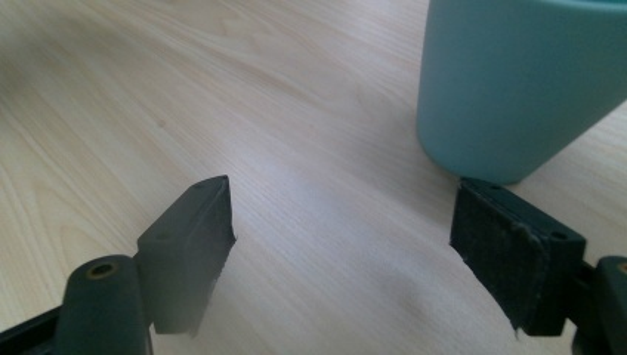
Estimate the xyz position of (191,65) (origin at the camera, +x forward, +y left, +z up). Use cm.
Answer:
(24.1, 9.1, 8.4)

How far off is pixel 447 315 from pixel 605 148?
0.418ft

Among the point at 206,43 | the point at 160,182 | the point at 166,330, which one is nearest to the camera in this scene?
the point at 166,330

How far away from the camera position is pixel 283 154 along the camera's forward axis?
190 millimetres

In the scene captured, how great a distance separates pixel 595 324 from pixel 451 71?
92mm

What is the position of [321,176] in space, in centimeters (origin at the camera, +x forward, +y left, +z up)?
(17.9, -0.5, 0.0)

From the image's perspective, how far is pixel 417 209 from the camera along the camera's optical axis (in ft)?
0.537

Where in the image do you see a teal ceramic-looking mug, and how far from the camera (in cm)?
(516, 82), 10.3 cm

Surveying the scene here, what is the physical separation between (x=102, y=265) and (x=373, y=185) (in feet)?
0.436

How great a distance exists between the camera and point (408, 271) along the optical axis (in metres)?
0.149

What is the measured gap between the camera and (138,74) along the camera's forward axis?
0.243 metres

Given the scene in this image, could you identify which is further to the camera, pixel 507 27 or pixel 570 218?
pixel 570 218

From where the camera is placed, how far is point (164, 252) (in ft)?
0.215

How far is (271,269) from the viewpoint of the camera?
0.511ft

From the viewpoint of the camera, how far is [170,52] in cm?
25.2

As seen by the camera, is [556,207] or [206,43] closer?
[556,207]

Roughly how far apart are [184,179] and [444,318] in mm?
153

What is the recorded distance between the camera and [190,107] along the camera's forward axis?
219 millimetres
